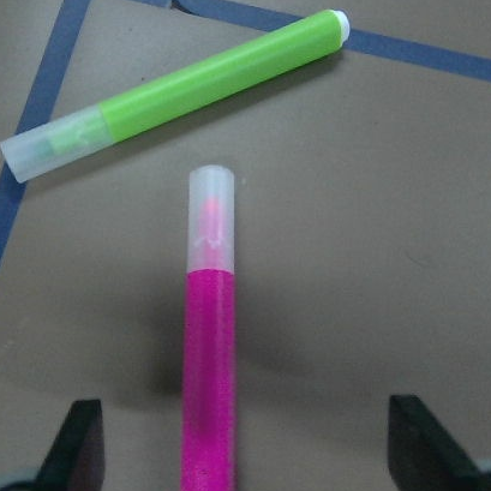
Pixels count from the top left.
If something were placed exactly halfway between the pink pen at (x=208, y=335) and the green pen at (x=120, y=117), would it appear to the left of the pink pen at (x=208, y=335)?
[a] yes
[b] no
a
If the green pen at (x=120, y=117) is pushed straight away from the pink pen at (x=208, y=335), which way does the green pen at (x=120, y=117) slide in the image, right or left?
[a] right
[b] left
b
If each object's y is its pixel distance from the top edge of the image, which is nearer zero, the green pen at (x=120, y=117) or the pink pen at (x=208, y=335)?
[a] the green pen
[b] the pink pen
a
